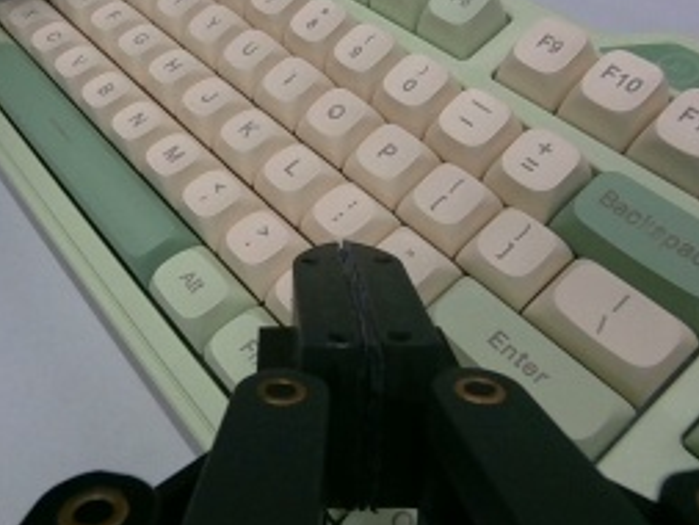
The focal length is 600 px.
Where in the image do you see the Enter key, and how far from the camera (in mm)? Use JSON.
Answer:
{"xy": [518, 349], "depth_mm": 120}

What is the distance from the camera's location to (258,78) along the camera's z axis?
168mm

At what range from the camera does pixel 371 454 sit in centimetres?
7.5

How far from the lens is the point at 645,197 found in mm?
128

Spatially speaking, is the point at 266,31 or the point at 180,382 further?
the point at 266,31

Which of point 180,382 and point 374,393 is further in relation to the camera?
point 180,382

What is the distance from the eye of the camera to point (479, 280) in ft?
0.435

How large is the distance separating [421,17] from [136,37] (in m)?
0.088

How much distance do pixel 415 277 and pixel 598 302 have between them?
3.5 cm

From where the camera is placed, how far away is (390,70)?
0.521 ft

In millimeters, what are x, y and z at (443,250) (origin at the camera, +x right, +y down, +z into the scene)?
(21, -3, 137)

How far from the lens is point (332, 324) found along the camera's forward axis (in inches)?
3.07

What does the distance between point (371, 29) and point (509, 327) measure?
0.295 ft

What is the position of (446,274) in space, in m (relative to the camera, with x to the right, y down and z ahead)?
(0.020, 0.003, 0.130)

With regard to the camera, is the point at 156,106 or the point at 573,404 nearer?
the point at 573,404

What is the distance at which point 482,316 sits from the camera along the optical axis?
0.409 ft

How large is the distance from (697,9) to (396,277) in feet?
0.577

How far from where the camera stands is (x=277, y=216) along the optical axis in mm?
144
